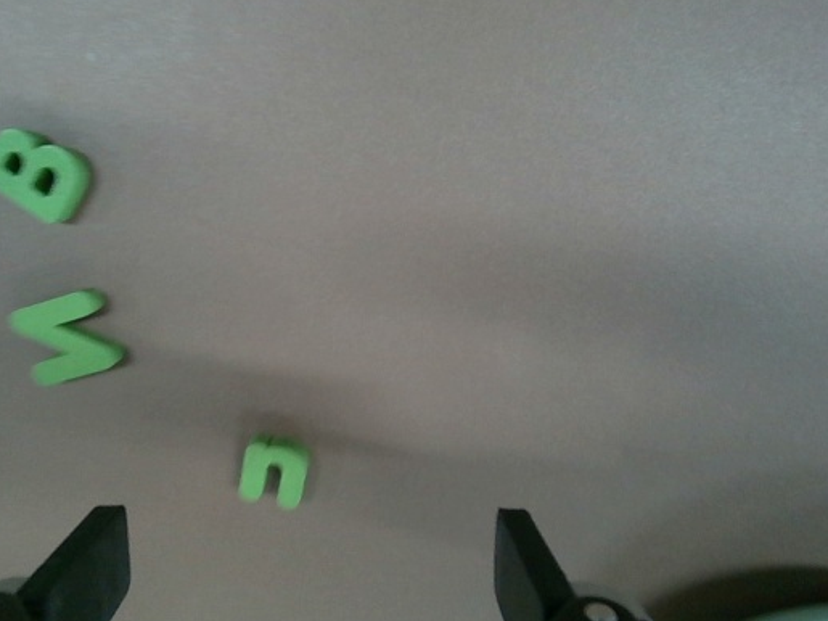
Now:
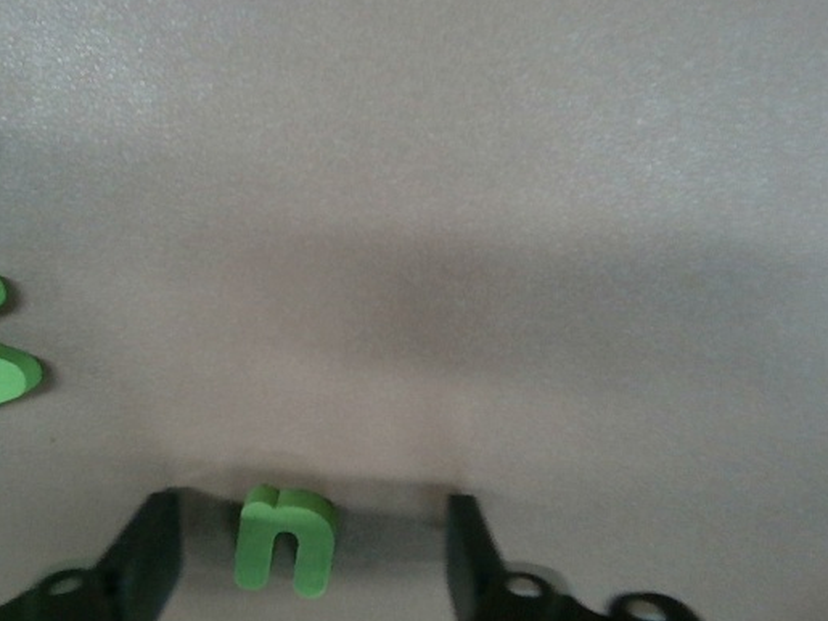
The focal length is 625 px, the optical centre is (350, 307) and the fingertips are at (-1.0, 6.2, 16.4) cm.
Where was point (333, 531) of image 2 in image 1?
[306, 465]
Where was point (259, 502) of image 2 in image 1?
[257, 444]
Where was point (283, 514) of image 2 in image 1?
[273, 452]
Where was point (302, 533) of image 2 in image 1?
[285, 466]
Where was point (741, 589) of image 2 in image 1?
[585, 527]
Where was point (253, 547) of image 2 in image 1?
[252, 472]
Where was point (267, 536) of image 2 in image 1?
[262, 466]
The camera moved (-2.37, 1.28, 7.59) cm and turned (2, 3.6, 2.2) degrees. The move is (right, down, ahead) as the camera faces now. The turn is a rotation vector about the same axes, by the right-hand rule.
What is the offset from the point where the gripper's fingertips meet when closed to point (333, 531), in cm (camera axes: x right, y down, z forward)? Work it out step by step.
Match in image 1: (306, 465)
Lens distortion: small
Without the rotation = (306, 465) rotated by (-2, -3.6, -2.2) degrees = (272, 492)
Shift in x = 272 - 333 = -61 px
Pixels from centre = 272 - 350 = -78 px
Depth = (focal length · move right - pixels from centre · move ahead) / shift = (625 · (-2.37) - (-78) · 7.59) / (-61) = (-1481.25 - (-592.02)) / (-61) = -889.23 / (-61) = 14.6 cm
Right of the camera = (x - centre x) · depth / focal length = (333 - 350) · 14.6 / 625 = -0.4 cm
Down from the camera = (y - centre y) · depth / focal length = (531 - 307) · 14.6 / 625 = 5.2 cm
From the fingertips = (right, down, depth) - fingertips = (-0.4, 5.2, 14.6) - (-1.0, 6.2, 16.4) = (0.6, -1.0, -1.8) cm
Would the fingertips close on that exact spot? maybe
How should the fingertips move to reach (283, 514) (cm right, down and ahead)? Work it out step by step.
Match in image 1: (273, 452)
Lens distortion: small
Without the rotation = (273, 452) rotated by (-2, -3.6, -2.2) degrees = (238, 480)
Shift in x = 238 - 283 = -45 px
Pixels from centre = 238 - 350 = -112 px
Depth = (focal length · move right - pixels from centre · move ahead) / shift = (625 · (-2.37) - (-112) · 7.59) / (-45) = (-1481.25 - (-850.08)) / (-45) = -631.17 / (-45) = 14.0 cm
Right of the camera = (x - centre x) · depth / focal length = (283 - 350) · 14.0 / 625 = -1.5 cm
Down from the camera = (y - centre y) · depth / focal length = (514 - 307) · 14.0 / 625 = 4.6 cm
From the fingertips = (right, down, depth) - fingertips = (-1.5, 4.6, 14.0) - (-1.0, 6.2, 16.4) = (-0.5, -1.6, -2.4) cm
Would the fingertips close on that exact spot? no
